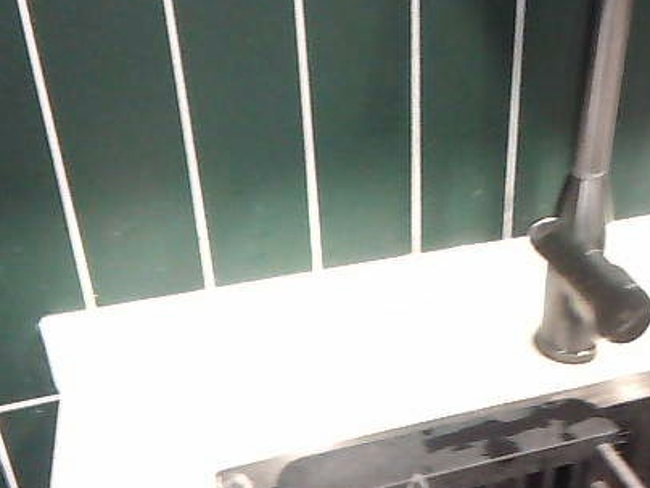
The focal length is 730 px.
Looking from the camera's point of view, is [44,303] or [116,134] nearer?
[116,134]

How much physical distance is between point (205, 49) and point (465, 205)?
22.0cm

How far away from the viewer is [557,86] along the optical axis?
0.516 m

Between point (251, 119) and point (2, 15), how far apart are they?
0.149 meters

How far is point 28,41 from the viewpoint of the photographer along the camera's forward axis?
429 millimetres

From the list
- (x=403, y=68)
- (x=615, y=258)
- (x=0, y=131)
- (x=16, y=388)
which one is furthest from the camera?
(x=615, y=258)

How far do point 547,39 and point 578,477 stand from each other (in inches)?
11.61

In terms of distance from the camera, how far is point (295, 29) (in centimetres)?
45.7

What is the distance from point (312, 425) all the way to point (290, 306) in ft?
0.308

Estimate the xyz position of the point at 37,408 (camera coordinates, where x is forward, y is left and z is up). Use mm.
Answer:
(532, 196, -112)

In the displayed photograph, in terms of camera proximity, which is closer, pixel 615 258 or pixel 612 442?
pixel 612 442

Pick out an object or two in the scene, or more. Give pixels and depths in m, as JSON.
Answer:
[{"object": "faucet", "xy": [594, 148], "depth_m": 0.448}]

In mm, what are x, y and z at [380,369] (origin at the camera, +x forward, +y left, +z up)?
(524, -40, -90)

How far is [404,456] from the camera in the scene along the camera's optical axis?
0.437m

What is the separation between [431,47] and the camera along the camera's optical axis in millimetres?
482

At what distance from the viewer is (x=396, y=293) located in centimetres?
55.1

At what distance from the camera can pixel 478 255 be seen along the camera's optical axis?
0.558 m

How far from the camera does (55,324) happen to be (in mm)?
505
